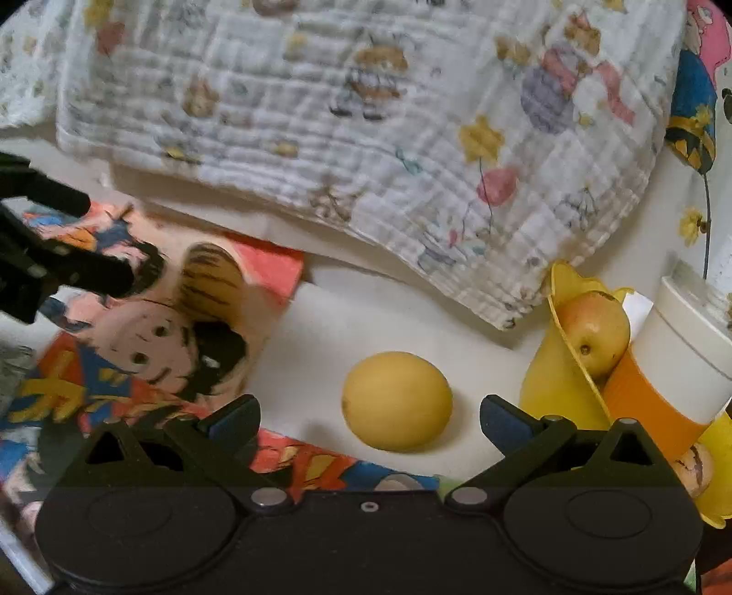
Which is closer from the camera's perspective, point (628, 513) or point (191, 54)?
point (628, 513)

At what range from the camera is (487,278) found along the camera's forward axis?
23.0cm

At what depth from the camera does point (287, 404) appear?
196 millimetres

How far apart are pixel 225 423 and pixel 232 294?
5.11 inches

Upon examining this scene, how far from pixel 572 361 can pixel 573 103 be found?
0.486ft

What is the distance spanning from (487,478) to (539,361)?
0.525 ft

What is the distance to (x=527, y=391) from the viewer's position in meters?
0.21

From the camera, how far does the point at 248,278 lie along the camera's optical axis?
0.876ft

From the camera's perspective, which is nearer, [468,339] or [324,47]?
[324,47]

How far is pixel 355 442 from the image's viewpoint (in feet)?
0.62

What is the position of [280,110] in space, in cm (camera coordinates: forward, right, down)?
(18.9, -5.9, -13.4)

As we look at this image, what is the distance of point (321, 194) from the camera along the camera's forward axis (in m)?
0.22

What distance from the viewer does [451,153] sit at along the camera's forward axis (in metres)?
0.19

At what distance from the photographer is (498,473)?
0.06m

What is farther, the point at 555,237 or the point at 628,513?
the point at 555,237

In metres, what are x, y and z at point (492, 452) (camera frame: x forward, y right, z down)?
(0.205, 0.081, 0.091)

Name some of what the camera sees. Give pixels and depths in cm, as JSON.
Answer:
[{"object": "lemon", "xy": [397, 401], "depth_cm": 16.7}]

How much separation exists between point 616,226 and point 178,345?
314 mm
